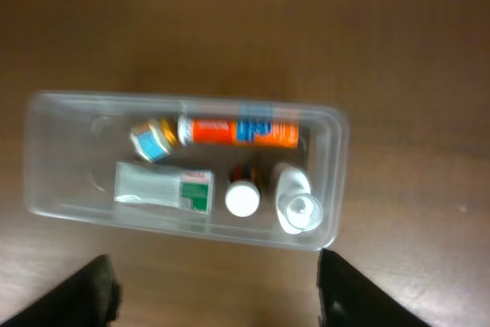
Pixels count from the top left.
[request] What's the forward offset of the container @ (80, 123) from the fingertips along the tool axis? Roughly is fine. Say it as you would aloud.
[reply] Thirty-two centimetres.
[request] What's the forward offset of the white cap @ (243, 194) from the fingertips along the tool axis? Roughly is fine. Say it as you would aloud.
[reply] Fifteen centimetres.
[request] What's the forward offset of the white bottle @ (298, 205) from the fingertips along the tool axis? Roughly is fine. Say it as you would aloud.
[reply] Fourteen centimetres.
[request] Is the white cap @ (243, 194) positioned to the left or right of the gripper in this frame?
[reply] Right.
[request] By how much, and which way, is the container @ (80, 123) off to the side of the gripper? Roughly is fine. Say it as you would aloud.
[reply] Left seventeen centimetres.
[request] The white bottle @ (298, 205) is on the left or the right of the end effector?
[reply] Right.
